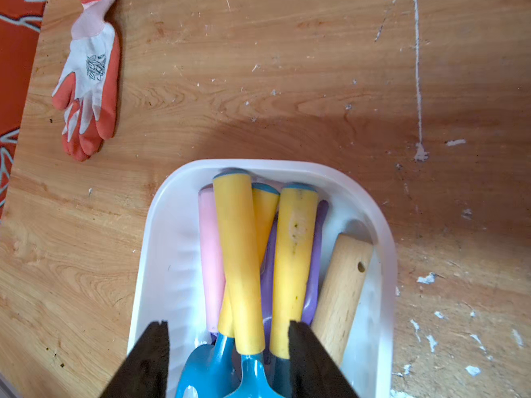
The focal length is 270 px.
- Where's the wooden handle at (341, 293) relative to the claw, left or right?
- I'm going with right.
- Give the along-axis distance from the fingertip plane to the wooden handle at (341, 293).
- About 6.5 centimetres.
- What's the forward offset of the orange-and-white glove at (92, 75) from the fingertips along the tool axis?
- 30.9 centimetres from the fingertips.
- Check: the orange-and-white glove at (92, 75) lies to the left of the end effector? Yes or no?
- Yes.
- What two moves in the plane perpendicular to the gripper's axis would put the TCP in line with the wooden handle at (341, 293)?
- In the gripper's frame, pointing the fingers straight at the wooden handle at (341, 293) calls for a shift of 6.8 centimetres right and 4.9 centimetres down.
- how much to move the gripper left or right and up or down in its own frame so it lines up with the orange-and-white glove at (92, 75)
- It's 18.7 centimetres left and 5.0 centimetres up in the gripper's frame.
